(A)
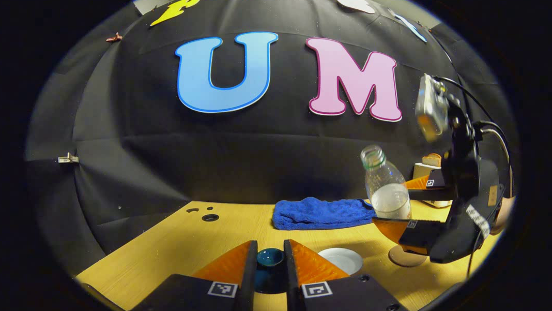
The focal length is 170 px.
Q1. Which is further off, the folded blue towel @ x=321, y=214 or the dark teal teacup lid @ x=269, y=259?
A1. The folded blue towel.

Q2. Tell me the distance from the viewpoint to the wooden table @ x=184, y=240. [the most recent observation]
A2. 29.7 cm.

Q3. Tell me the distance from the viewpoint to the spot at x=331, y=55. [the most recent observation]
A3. 39.6 cm.

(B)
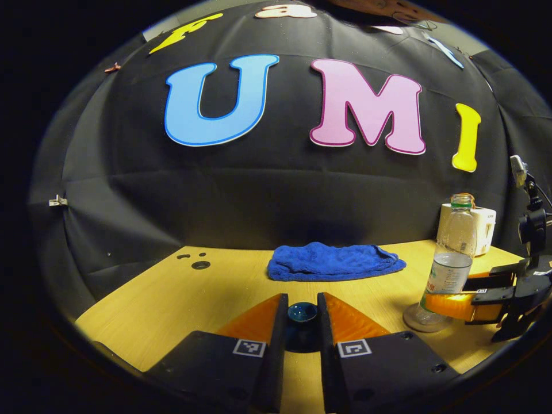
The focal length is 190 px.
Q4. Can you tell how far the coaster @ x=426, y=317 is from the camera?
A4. 14.1 cm.

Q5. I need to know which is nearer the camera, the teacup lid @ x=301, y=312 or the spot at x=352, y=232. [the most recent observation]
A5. The teacup lid @ x=301, y=312.

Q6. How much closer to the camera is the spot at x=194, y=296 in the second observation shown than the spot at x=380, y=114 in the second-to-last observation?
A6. 13.2 cm.

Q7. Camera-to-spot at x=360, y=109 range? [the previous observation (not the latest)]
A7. 44.1 cm.

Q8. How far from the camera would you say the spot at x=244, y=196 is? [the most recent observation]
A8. 47.4 cm.

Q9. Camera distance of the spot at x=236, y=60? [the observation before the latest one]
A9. 39.0 cm.

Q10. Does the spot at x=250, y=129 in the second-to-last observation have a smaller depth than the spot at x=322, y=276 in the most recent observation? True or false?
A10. False.

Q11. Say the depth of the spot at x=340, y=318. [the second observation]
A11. 9.1 cm.

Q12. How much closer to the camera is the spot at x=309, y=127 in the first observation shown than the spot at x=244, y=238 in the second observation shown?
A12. 8.7 cm.

